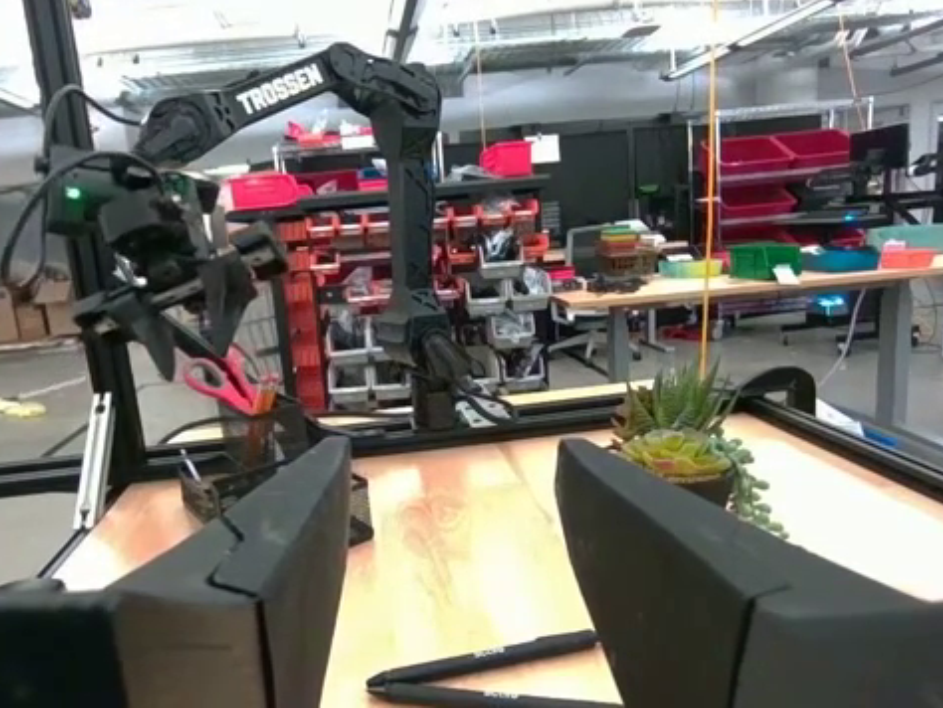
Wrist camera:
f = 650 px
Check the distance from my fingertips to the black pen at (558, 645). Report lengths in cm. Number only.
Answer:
32.5
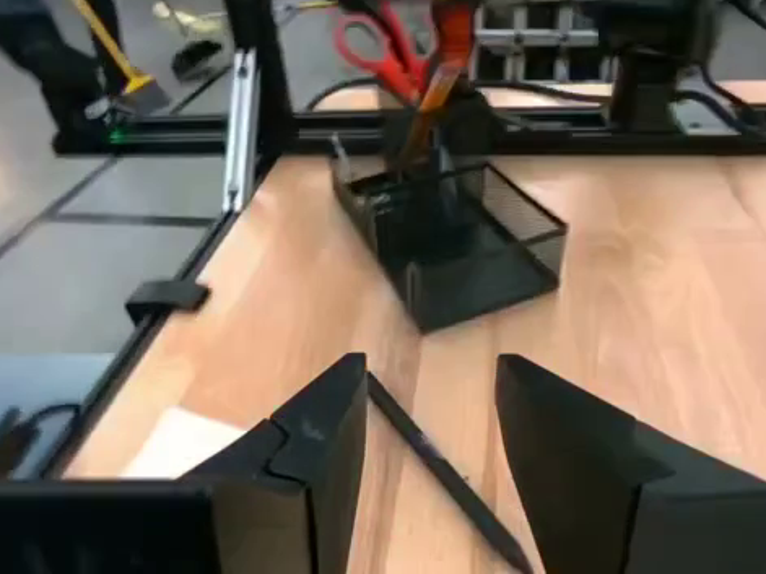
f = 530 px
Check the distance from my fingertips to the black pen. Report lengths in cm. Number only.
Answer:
16.8
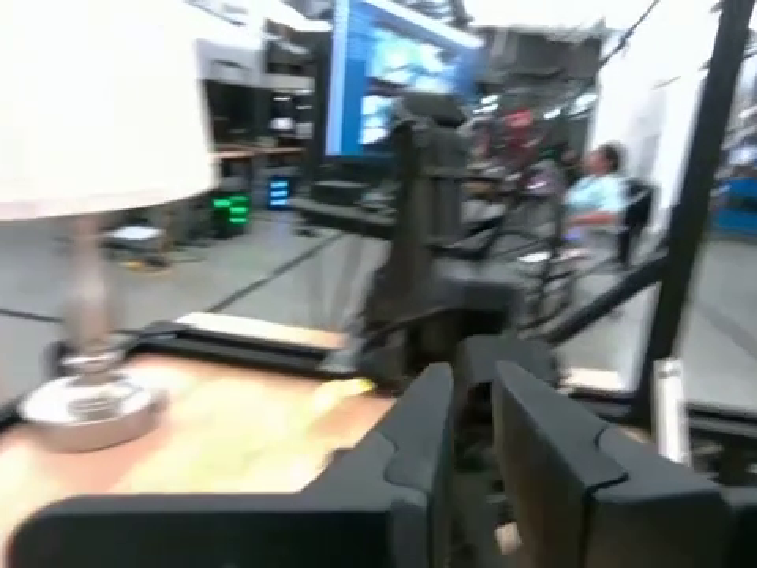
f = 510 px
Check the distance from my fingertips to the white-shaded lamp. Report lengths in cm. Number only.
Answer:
43.3
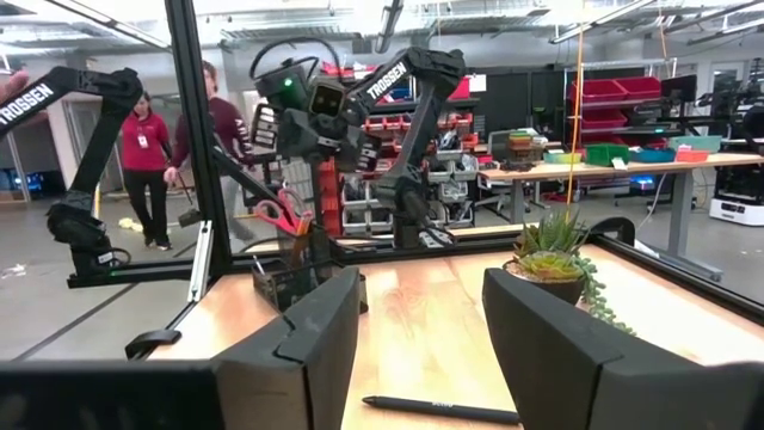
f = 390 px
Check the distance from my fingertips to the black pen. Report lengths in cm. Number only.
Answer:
28.1
